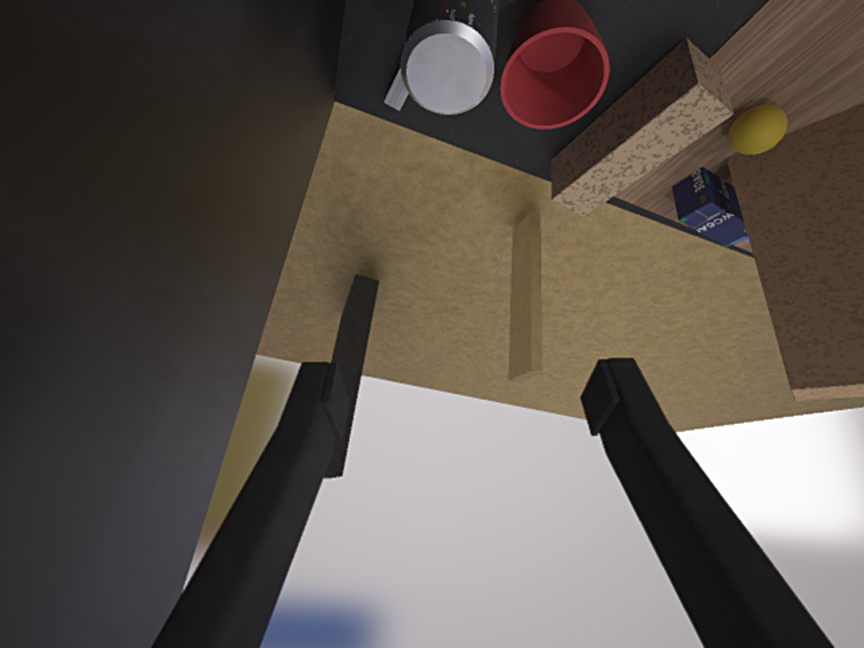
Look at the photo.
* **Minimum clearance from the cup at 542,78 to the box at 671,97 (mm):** 47
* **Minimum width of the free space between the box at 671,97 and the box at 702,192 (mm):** 87
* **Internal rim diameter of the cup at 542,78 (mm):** 71
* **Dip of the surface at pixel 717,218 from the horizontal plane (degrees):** 0
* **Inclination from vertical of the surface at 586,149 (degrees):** 0
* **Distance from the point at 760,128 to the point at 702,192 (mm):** 77
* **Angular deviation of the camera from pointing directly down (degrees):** 66
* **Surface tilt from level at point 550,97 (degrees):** 79
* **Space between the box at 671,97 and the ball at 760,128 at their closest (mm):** 45
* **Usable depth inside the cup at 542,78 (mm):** 54
